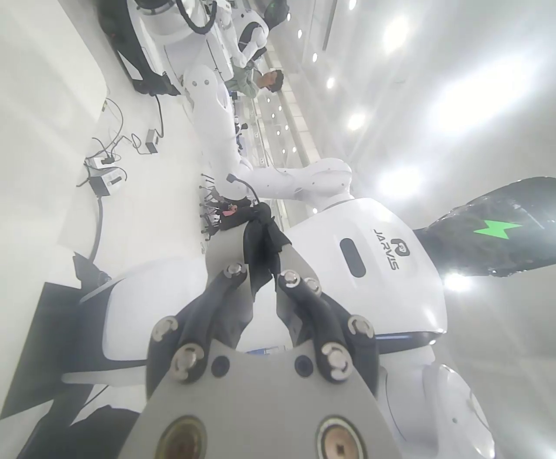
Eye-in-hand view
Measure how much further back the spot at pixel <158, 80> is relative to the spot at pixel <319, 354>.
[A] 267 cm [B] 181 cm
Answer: [B]
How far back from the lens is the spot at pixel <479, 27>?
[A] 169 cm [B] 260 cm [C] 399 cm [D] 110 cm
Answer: [B]
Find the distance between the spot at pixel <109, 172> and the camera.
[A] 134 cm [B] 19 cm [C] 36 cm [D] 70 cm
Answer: [A]
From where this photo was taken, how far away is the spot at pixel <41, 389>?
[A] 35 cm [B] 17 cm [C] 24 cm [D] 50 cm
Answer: [D]
